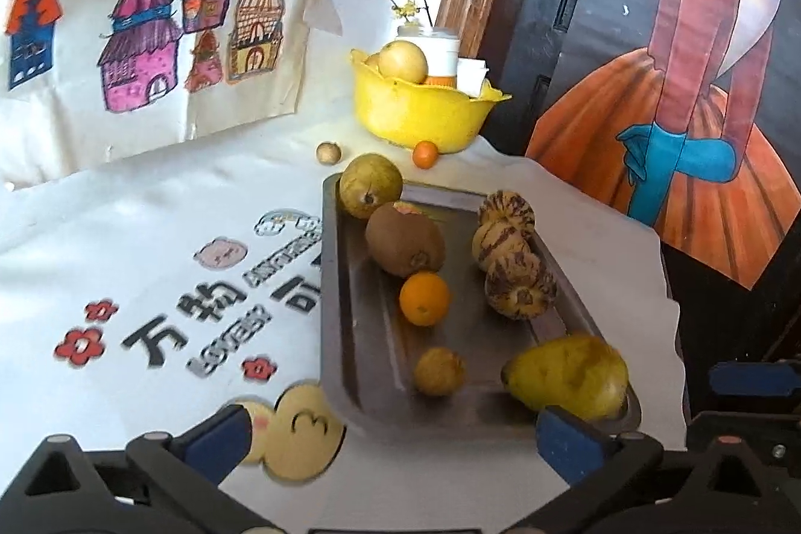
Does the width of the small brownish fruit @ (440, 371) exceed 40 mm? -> No
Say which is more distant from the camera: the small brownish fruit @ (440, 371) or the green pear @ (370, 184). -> green pear
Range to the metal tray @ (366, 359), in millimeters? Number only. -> 255
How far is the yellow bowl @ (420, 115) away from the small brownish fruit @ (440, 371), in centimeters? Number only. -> 36.1
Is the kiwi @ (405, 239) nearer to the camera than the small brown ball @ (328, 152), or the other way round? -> kiwi
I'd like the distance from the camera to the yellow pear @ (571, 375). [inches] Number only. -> 8.8
